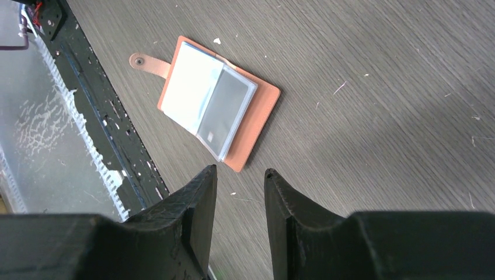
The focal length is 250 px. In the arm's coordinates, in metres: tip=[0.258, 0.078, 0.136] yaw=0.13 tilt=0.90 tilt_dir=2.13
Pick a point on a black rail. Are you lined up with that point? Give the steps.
Black rail: at (111, 146)
Going straight down, the gripper lands at: (298, 151)
Gap right in the picture ≈ -0.317 m
Gap up in the picture ≈ -0.010 m
Picture right, in the arm's axes = (cos(yaw), sin(yaw)) = (cos(0.13), sin(0.13)) = (0.992, 0.130)
Picture up, in the arm's axes = (-sin(yaw), cos(yaw)) = (-0.130, 0.992)
Move = gap right · picture right + gap up · picture up = -0.317 · (0.992, 0.130) + (-0.010) · (-0.130, 0.992) = (-0.313, -0.051) m
New position = tip + move = (0.258, 0.078) + (-0.313, -0.051) = (-0.055, 0.027) m
Distance to move = √((-0.313)² + (-0.051)²) = 0.317 m
Lined up (within 0.02 m)? 0.317 ≥ 0.02, so no
